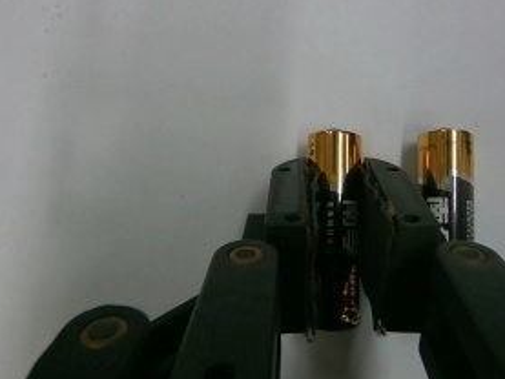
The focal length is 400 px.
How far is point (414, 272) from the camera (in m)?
0.07
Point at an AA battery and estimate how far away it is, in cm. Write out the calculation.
Position in the image: (332, 144)
Opposite edges: (334, 130), (334, 328)
Apparent span = 328 − 130 = 198 px
True span ≈ 4.7 cm
Distance from the camera = focal length × true span ÷ apparent span = 400 × 4.7 ÷ 198 = 9.5 cm
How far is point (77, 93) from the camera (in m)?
0.11
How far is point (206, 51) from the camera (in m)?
0.12
